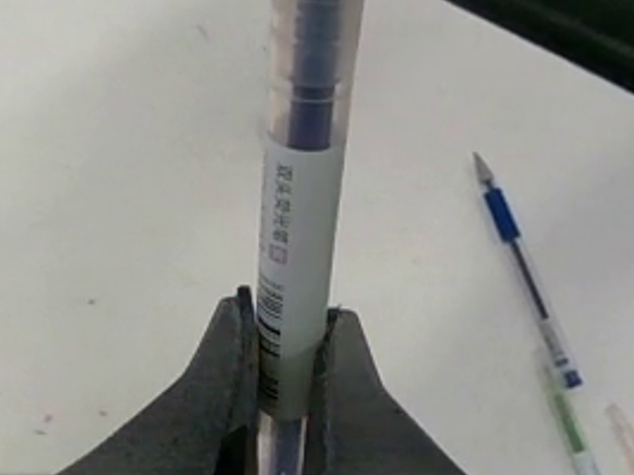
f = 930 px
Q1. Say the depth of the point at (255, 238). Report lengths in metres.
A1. 0.462

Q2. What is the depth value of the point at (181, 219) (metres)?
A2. 0.455

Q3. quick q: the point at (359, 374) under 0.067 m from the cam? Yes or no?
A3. no

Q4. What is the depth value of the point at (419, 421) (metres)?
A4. 0.449

